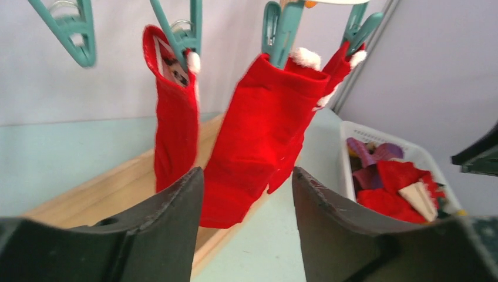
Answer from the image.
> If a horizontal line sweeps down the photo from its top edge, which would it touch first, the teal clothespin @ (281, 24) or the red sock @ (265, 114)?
the teal clothespin
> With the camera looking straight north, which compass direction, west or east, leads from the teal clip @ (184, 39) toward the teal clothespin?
east
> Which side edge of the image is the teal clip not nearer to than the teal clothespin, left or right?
right
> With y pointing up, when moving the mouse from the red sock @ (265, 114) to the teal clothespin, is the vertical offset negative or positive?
positive
